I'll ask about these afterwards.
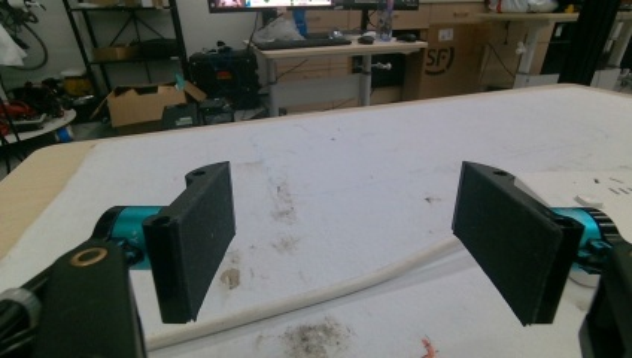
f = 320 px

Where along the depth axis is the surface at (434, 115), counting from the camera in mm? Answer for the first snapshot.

463 mm

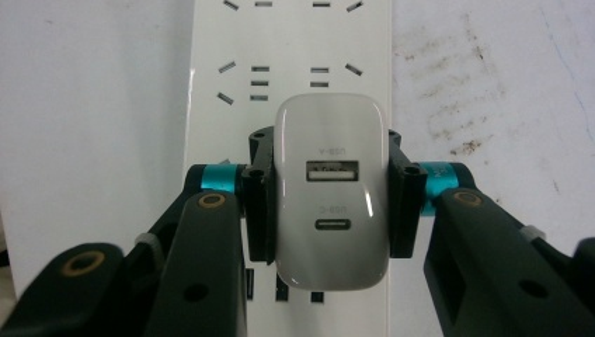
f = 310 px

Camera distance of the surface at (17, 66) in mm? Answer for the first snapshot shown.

2544 mm

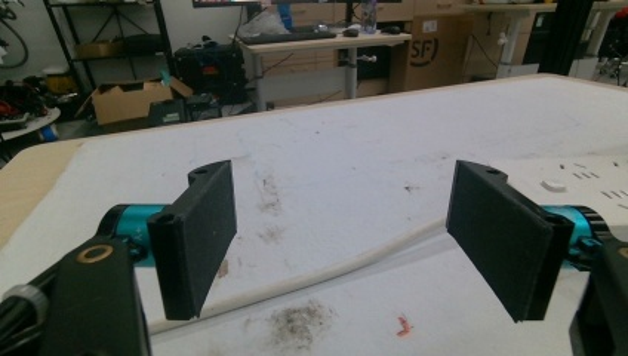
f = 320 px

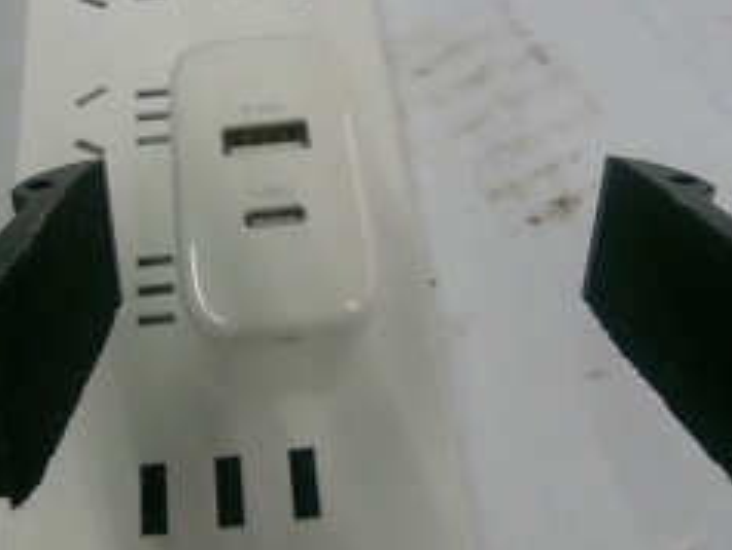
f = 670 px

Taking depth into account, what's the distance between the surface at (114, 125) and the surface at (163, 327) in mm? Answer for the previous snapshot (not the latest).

2424 mm

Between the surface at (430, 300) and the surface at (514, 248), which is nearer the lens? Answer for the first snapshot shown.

the surface at (514, 248)

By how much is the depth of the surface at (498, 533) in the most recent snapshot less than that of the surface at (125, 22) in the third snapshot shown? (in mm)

2574 mm

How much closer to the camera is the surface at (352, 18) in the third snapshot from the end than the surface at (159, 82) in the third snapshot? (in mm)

2264 mm

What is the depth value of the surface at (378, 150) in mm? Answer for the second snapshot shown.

94 mm

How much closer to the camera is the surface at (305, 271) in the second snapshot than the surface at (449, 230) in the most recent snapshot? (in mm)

87 mm

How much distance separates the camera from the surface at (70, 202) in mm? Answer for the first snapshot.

279 mm

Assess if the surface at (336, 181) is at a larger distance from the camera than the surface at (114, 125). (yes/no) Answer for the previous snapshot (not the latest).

no

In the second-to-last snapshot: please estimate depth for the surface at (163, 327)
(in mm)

168 mm

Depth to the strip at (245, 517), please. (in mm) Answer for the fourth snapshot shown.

123 mm

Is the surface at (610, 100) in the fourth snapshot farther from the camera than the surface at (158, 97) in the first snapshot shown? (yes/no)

no

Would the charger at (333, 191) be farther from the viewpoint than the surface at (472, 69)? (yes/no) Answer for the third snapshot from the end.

no

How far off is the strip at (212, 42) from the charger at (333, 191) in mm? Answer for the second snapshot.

86 mm

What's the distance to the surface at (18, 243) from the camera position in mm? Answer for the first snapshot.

231 mm

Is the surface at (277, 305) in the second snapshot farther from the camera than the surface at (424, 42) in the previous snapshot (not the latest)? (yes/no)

no

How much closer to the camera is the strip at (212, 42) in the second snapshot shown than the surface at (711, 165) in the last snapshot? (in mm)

64 mm

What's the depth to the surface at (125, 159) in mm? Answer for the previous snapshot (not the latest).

350 mm

